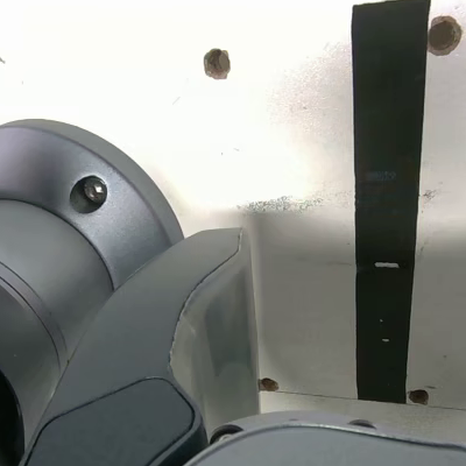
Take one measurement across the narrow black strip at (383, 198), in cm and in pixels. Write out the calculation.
Physical size ≈ 2.0 cm
Edge pixels: (354, 197), (417, 201)
Apparent size = √((417 − 354)² + (201 − 197)²) = 63 px
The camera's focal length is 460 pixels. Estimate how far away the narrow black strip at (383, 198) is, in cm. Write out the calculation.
Depth = focal length × physical size ÷ apparent size = 460 × 2.0 ÷ 63 = 14.6 cm
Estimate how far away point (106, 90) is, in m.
0.152
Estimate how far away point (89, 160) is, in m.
0.154
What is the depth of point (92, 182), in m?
0.156
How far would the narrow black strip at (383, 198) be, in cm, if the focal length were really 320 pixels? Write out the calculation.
Depth = focal length × physical size ÷ apparent size = 320 × 2.0 ÷ 63 = 10.2 cm
